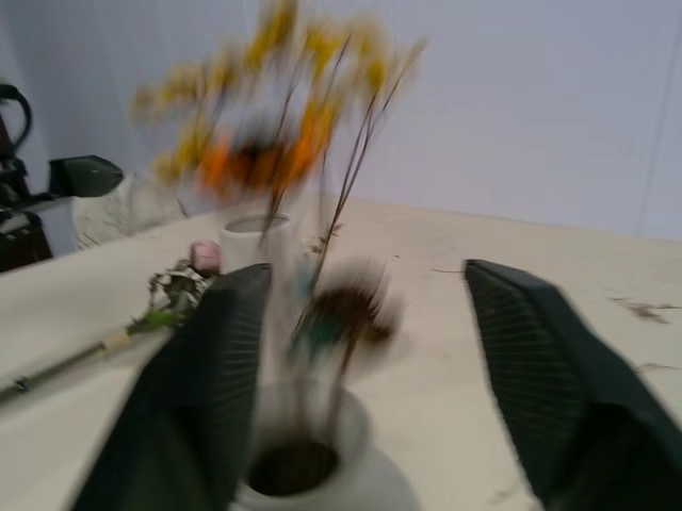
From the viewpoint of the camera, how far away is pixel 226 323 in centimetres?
7.2

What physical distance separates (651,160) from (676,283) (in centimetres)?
19.3

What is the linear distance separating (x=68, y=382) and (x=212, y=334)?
0.358 metres

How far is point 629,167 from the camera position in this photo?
22.08 inches

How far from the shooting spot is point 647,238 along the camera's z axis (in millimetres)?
564

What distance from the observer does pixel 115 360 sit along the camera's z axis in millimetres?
373

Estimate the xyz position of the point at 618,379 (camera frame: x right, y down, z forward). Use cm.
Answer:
(4.2, 1.9, 6.2)

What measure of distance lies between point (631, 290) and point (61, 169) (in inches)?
20.54

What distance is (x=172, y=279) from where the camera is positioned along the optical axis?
1.326 ft

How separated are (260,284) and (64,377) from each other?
355mm

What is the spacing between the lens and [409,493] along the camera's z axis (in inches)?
9.45

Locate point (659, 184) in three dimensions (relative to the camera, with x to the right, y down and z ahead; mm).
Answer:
(428, -92, 551)

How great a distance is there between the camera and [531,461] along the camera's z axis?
72mm

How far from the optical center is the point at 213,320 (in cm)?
7.3

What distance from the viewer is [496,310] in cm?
8.5

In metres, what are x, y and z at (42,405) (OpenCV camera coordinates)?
(-0.231, 0.119, 0.328)

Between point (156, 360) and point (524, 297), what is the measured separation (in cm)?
6.3
